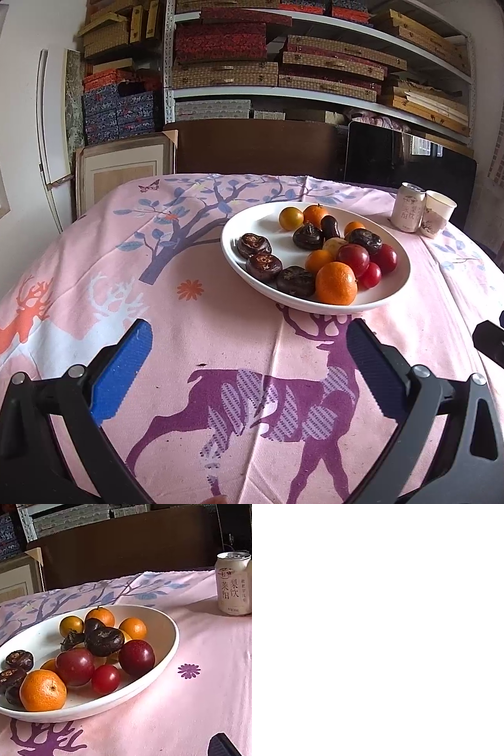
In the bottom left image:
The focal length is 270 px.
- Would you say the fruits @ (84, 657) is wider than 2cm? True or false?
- True.
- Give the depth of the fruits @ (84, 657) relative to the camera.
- ~26.2cm.
